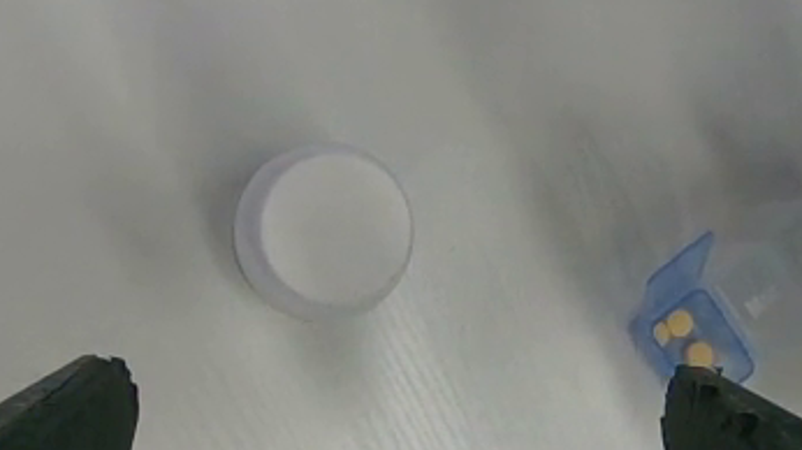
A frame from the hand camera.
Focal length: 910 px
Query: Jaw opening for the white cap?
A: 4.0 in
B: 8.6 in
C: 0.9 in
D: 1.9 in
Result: D
